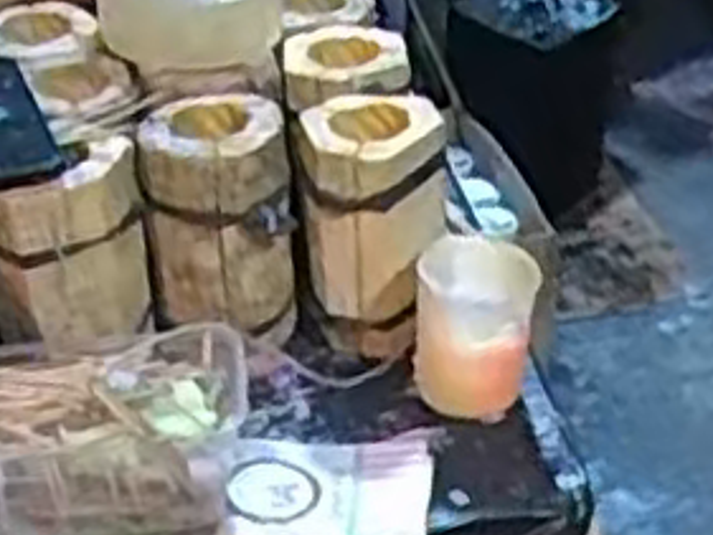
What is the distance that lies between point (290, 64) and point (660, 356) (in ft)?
4.23

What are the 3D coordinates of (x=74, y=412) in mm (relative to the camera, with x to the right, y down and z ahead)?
(-154, 79, 816)

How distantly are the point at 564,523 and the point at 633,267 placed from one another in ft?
5.05

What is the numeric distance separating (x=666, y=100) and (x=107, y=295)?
6.295 ft

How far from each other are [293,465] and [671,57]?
2.03 meters

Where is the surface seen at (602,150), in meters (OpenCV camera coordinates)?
(0.418, -0.198, 2.543)

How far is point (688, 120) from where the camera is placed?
271.8 centimetres

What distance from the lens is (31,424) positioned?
81.0cm

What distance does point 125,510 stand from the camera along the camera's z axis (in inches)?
32.16

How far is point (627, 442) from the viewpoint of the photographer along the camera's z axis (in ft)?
6.55

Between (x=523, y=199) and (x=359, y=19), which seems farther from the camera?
(x=523, y=199)

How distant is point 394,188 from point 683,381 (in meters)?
1.31

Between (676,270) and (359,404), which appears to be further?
(676,270)

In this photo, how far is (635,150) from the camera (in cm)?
260.9

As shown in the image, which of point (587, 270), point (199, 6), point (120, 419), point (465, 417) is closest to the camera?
point (120, 419)

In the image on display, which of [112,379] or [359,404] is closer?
[112,379]

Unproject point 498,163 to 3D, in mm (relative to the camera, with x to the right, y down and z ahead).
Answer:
(176, -129, 1860)

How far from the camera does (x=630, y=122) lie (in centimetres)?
262.9

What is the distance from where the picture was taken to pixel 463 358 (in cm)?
88.9

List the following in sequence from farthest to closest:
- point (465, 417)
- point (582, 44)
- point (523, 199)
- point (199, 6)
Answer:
point (582, 44) → point (523, 199) → point (199, 6) → point (465, 417)

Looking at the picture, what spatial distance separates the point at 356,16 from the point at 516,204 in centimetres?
76.7

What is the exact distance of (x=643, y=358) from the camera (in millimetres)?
2178

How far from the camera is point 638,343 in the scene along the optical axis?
220.5 cm
